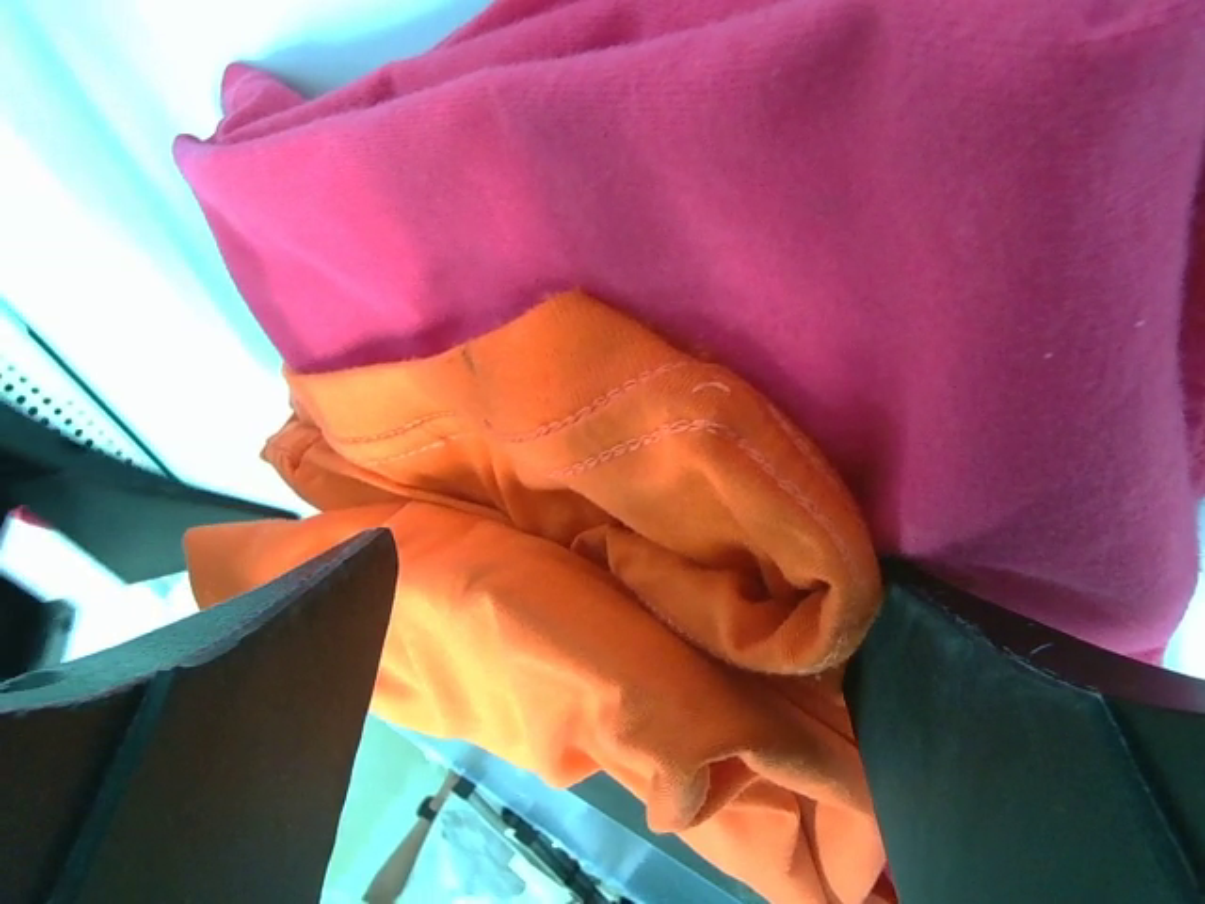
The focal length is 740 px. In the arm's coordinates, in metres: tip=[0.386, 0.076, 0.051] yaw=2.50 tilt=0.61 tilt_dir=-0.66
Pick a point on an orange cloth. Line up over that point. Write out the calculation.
Orange cloth: pixel (637, 584)
Where the gripper would land: (595, 522)
Error right in the image ~ 0.015 m
Error up in the image ~ 0.000 m
Image right, in the arm's axes = (cos(yaw), sin(yaw)) = (cos(2.50), sin(2.50)) = (-0.801, 0.598)
Image up, in the arm's axes = (-sin(yaw), cos(yaw)) = (-0.598, -0.801)
Move = error right * image right + error up * image up = 0.015 * (-0.801, 0.598) + 0.000 * (-0.598, -0.801) = (-0.012, 0.009) m
Goal = tip + move = (0.386, 0.076) + (-0.012, 0.009) = (0.374, 0.085) m
Length of the move = sqrt((-0.012)**2 + 0.009**2) = 0.015 m
Lined up before moving (within 0.02 m)? 0.015 < 0.02, so yes
